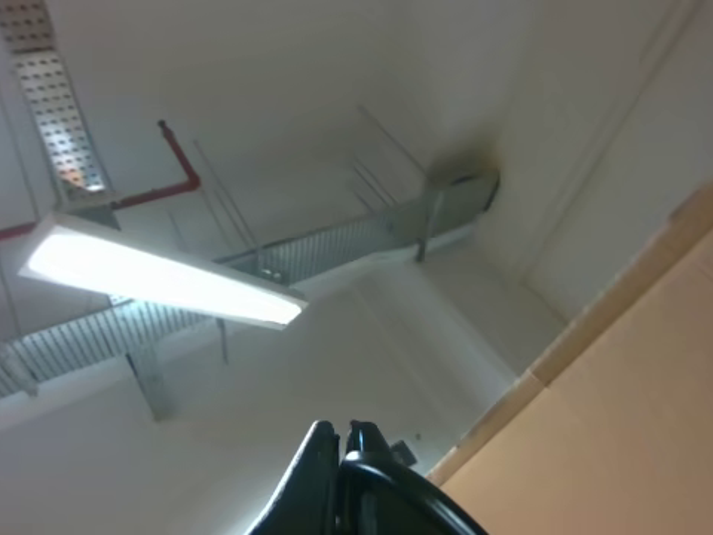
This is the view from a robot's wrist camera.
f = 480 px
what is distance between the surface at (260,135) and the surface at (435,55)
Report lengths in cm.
Close to 88.9 cm.
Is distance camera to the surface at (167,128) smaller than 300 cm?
yep
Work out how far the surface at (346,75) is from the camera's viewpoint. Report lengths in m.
Approximately 2.297 m.
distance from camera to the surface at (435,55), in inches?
Its depth is about 85.5 in.
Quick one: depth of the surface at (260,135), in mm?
About 2295 mm from the camera.
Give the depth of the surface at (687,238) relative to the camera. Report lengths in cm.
Approximately 48.0 cm.
